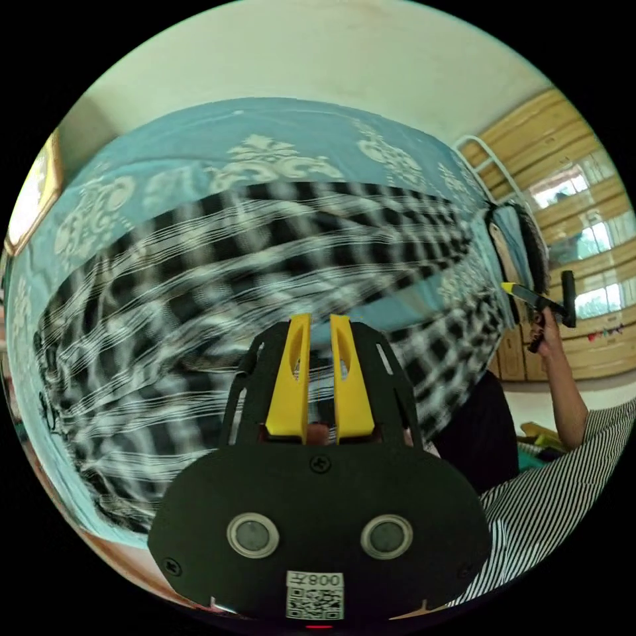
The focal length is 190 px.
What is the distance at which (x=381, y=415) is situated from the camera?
0.216 ft

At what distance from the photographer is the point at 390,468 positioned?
0.044m

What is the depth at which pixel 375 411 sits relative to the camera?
0.067 m

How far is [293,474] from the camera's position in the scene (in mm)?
44

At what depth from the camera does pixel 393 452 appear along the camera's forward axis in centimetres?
4.8

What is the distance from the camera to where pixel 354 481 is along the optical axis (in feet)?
0.137

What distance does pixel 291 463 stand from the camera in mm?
46

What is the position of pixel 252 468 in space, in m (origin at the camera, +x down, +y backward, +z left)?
(0.044, -0.044, 0.021)

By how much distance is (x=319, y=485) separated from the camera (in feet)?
0.134

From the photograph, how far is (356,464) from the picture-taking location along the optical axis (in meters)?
0.046
